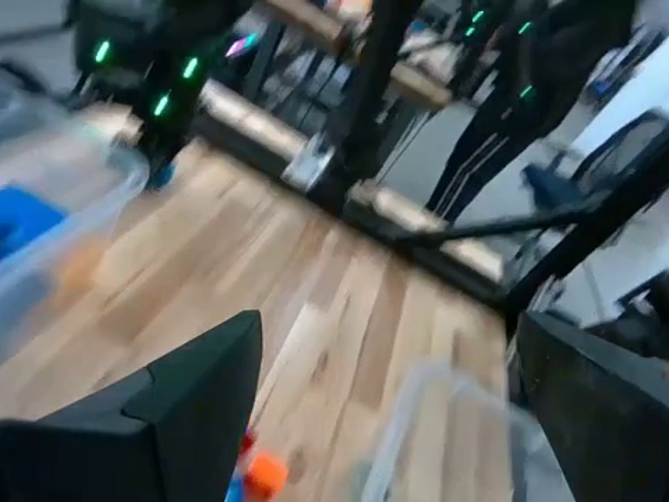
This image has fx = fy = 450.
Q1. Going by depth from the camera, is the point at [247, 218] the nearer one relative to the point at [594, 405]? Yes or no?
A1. No

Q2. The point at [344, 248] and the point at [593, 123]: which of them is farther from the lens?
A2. The point at [593, 123]

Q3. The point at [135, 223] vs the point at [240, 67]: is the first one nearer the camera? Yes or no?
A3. Yes

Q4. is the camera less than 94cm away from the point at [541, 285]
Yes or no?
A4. Yes

